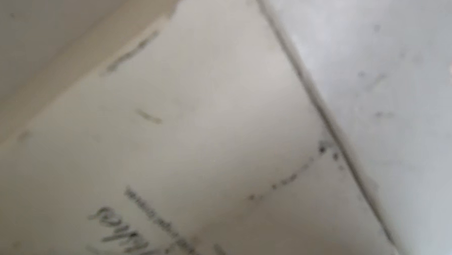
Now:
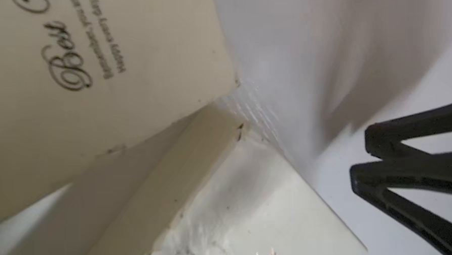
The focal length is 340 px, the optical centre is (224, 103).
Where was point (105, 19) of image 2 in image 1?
moved
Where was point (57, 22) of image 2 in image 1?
moved
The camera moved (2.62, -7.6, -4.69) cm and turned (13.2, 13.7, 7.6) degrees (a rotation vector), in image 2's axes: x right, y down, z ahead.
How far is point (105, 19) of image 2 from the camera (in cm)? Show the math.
Same point in image 1: it moved, so can't triangulate
Depth by eye ≈ 8.4 cm
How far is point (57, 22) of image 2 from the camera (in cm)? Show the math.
Same point in image 1: it moved, so can't triangulate
Depth by eye ≈ 7.9 cm
